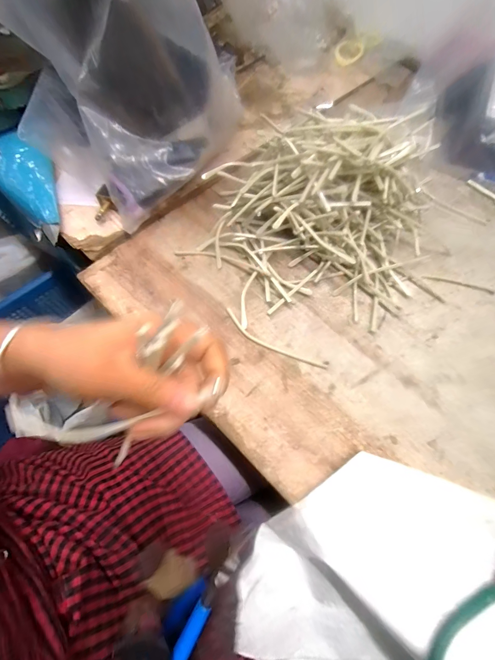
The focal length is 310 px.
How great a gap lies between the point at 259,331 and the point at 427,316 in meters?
0.215

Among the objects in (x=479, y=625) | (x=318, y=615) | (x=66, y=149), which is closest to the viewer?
(x=479, y=625)

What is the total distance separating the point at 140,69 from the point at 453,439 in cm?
55.3

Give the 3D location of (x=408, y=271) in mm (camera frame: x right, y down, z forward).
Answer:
(216, -79, 413)

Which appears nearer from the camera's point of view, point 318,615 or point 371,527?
point 371,527

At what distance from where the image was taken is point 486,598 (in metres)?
0.254

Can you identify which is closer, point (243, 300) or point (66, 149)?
point (243, 300)

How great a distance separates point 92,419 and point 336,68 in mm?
881

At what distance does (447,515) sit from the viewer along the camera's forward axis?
28.2 centimetres

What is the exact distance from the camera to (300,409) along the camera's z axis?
1.093 ft

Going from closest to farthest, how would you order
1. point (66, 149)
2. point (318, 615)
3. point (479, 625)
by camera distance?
1. point (479, 625)
2. point (318, 615)
3. point (66, 149)

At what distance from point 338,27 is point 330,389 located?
808mm

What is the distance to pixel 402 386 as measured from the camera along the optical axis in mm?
349

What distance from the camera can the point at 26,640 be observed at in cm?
20.2

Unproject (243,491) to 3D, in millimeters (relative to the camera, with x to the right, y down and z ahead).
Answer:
(-6, 227, 433)

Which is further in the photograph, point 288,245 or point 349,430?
point 288,245

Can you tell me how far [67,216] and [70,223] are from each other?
0.017 m

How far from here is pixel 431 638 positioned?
0.818ft

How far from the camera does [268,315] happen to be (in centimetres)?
38.4

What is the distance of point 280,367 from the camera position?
35.5 centimetres

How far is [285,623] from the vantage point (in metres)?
0.351

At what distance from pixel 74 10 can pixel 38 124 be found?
0.137m

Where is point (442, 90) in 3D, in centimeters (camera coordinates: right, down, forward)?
(31.4, -38.7, 49.6)
